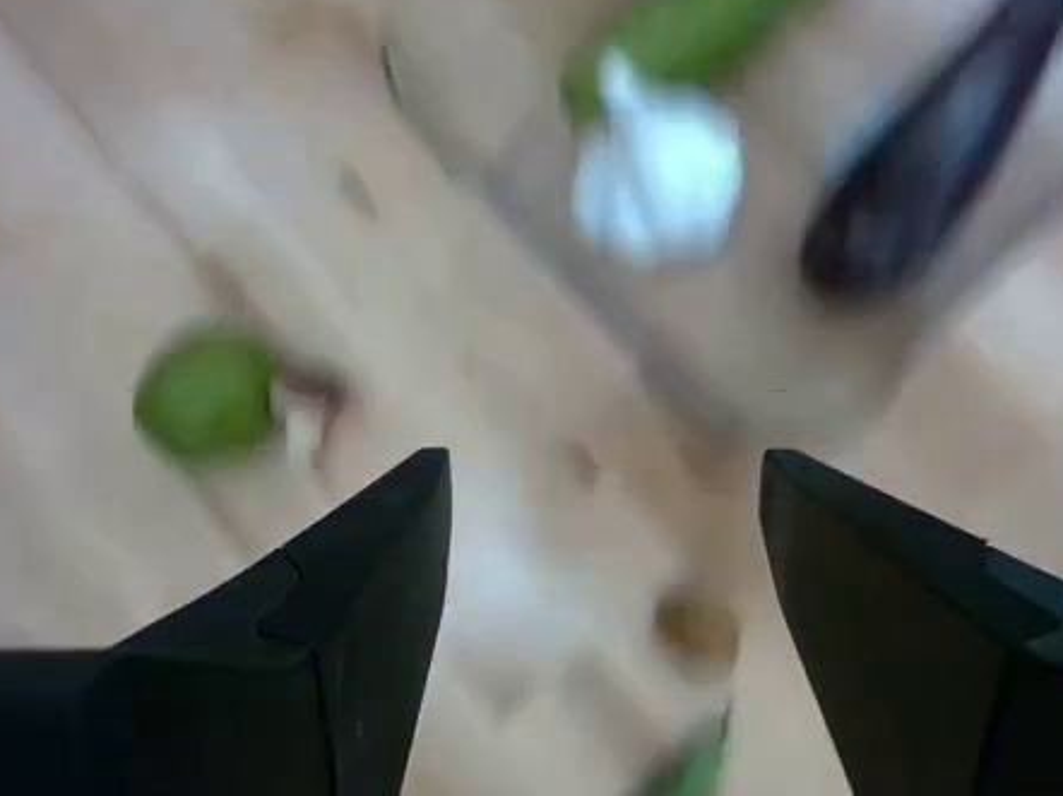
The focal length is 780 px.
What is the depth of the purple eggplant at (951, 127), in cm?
26.5
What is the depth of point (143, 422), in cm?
27.8
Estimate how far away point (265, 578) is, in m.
0.069
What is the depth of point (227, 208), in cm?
32.4
